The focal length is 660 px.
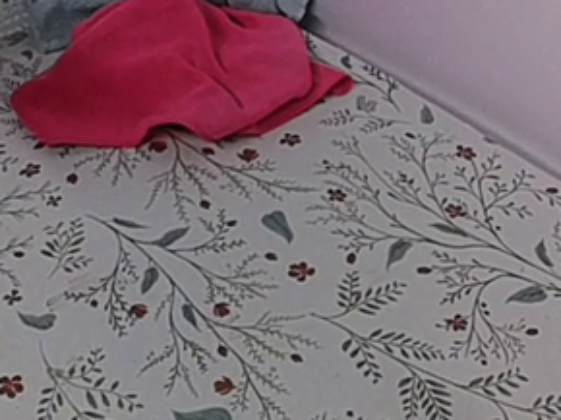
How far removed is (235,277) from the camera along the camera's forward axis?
0.430 metres

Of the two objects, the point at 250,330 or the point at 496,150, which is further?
the point at 496,150

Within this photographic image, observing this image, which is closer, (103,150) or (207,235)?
(207,235)

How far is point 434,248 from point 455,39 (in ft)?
0.725

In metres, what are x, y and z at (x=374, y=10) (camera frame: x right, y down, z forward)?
(0.090, -0.198, 0.629)

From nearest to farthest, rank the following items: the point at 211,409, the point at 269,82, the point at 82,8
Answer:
1. the point at 211,409
2. the point at 269,82
3. the point at 82,8

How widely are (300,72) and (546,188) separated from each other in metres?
0.233

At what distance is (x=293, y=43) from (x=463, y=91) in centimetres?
16.5

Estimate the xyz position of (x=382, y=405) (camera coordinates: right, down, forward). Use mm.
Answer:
(57, 111, 361)

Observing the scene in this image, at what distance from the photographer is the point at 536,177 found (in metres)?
0.517

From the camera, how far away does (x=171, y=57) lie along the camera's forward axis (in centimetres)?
54.6

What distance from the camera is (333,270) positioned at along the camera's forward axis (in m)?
0.437

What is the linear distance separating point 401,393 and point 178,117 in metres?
0.275

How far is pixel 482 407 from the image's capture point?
360 millimetres

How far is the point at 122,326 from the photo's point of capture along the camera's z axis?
1.306ft

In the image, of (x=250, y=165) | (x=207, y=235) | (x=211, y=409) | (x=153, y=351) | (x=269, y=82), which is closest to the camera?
(x=211, y=409)

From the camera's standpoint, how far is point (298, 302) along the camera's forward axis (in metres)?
0.416

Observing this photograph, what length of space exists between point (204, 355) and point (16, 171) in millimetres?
236

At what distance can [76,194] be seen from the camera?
48.4 centimetres

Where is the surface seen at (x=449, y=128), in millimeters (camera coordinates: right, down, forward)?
(147, -72, 560)

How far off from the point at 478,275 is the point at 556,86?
0.191 m

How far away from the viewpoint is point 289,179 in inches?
19.74

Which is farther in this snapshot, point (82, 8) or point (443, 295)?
point (82, 8)
